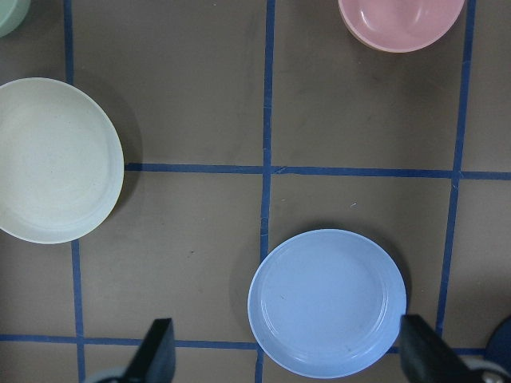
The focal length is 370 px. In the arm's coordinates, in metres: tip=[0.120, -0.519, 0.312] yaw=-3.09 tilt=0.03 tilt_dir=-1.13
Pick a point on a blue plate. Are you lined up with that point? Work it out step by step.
Blue plate: at (327, 295)
Spot straight below the gripper: (270, 216)
Gap right in the picture ≈ 0.073 m
Gap up in the picture ≈ -0.106 m
Picture right, in the arm's axes = (cos(yaw), sin(yaw)) = (cos(-3.09), sin(-3.09)) = (-0.999, -0.052)
Picture up, in the arm's axes = (-sin(yaw), cos(yaw)) = (0.052, -0.999)
Move = gap right × picture right + gap up × picture up = 0.073 × (-0.999, -0.052) + (-0.106) × (0.052, -0.999) = (-0.078, 0.102) m
Target = tip + move = (0.120, -0.519) + (-0.078, 0.102) = (0.042, -0.417) m
Distance to move = √((-0.078)² + 0.102²) = 0.128 m
Lined up (within 0.02 m)? 0.128 ≥ 0.02, so no
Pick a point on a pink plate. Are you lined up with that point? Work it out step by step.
Pink plate: at (391, 25)
Spot straight below the gripper: (270, 216)
Gap right in the picture ≈ 0.145 m
Gap up in the picture ≈ 0.226 m
Picture right, in the arm's axes = (cos(yaw), sin(yaw)) = (cos(-3.09), sin(-3.09)) = (-0.999, -0.052)
Picture up, in the arm's axes = (-sin(yaw), cos(yaw)) = (0.052, -0.999)
Move = gap right × picture right + gap up × picture up = 0.145 × (-0.999, -0.052) + 0.226 × (0.052, -0.999) = (-0.133, -0.233) m
Target = tip + move = (0.120, -0.519) + (-0.133, -0.233) = (-0.013, -0.752) m
Distance to move = √((-0.133)² + (-0.233)²) = 0.268 m
Lined up (within 0.02 m)? 0.268 ≥ 0.02, so no
